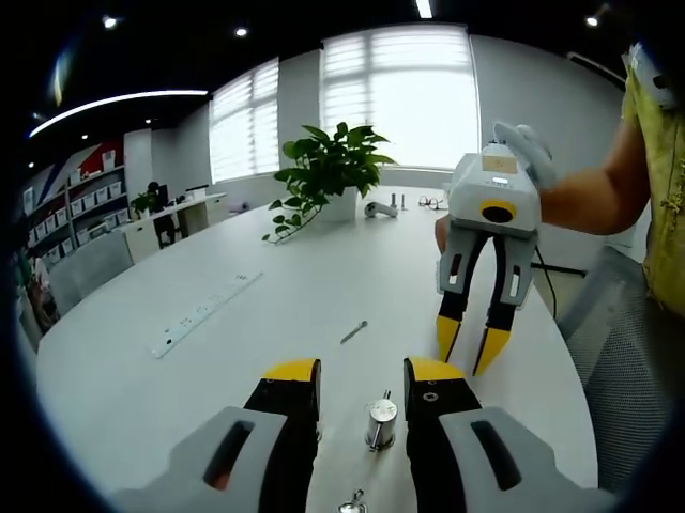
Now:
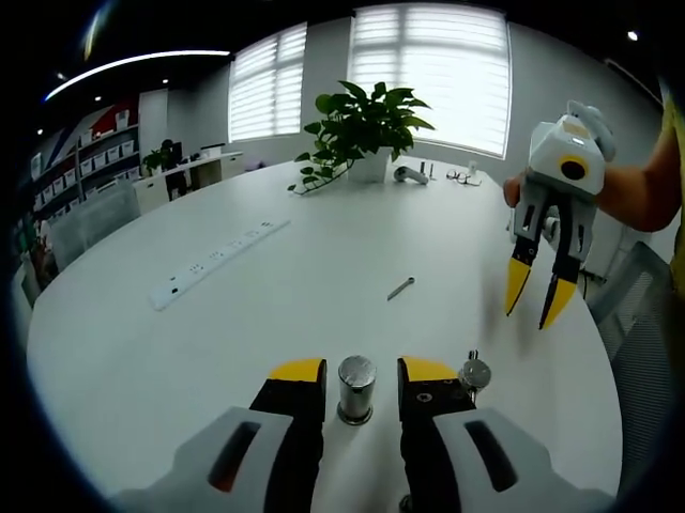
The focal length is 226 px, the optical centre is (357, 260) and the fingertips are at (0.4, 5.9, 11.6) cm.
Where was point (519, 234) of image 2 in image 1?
[445, 289]
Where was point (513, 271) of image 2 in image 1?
[441, 329]
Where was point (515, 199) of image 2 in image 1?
[443, 246]
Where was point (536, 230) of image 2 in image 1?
[465, 280]
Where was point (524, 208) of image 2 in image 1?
[450, 259]
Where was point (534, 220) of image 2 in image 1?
[462, 270]
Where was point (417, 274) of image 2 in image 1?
[379, 314]
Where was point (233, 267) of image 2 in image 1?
[219, 318]
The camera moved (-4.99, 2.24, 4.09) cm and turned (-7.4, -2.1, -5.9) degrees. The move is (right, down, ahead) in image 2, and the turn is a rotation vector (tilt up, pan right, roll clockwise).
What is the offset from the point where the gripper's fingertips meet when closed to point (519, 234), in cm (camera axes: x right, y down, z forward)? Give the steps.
Match in image 1: (445, 289)
Lens distortion: too large to triangulate
Depth by eye ≈ 16.1 cm
Right of the camera ≈ 14.2 cm
Down from the camera ≈ -2.3 cm
Offset = (right, down, depth) − fingertips = (14.2, -2.3, 16.1) − (0.4, 5.9, 11.6) = (13.8, -8.2, 4.5) cm
Would closing now pinch that exact spot? no
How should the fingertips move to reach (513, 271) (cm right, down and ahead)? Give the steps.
Match in image 1: (441, 329)
Lens distortion: too large to triangulate
Depth by eye ≈ 16.0 cm
Right of the camera ≈ 13.2 cm
Down from the camera ≈ 1.0 cm
Offset = (right, down, depth) − fingertips = (13.2, 1.0, 16.0) − (0.4, 5.9, 11.6) = (12.8, -4.9, 4.4) cm
Would closing now pinch that exact spot? no
